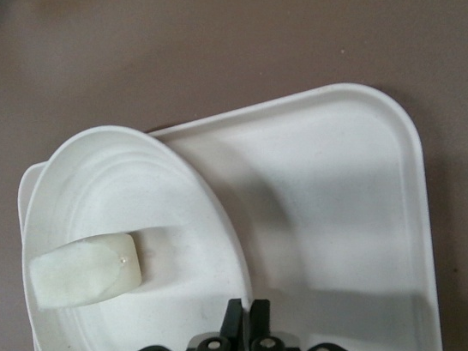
Question: Work out how far the plate is from the camera's viewpoint. Use centimeters. Return JSON.
Answer: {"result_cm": 21.7}

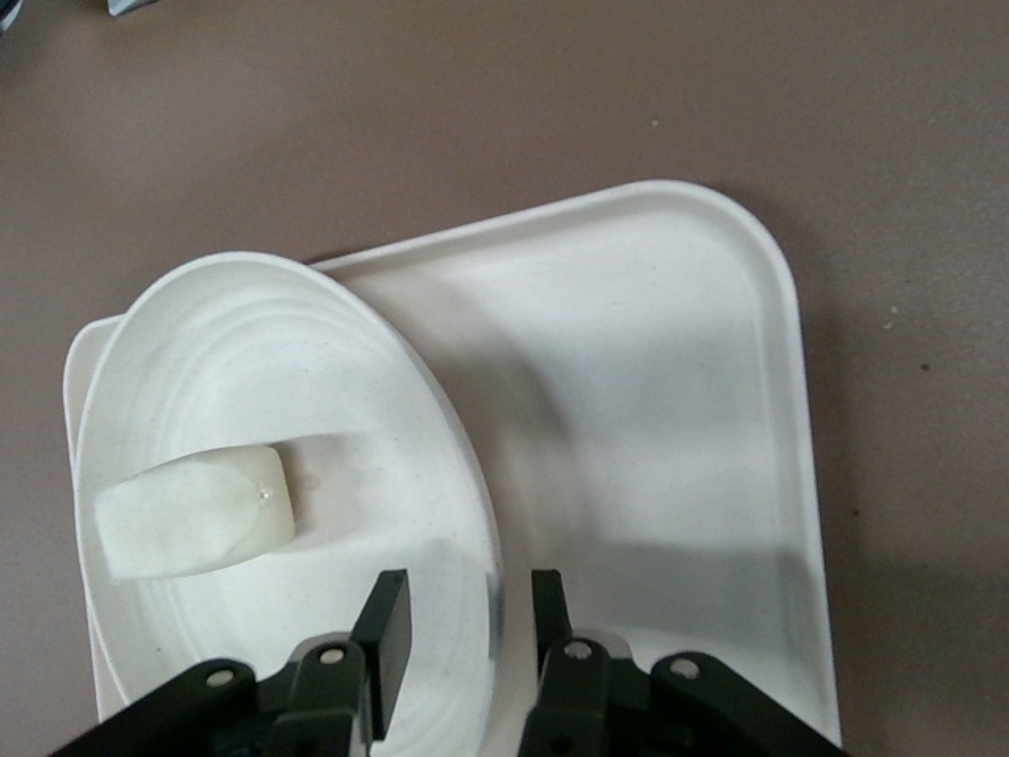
Question: Work out how far the bun is from the camera's viewpoint. Use centimeters. Return JSON.
Answer: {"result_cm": 18.0}

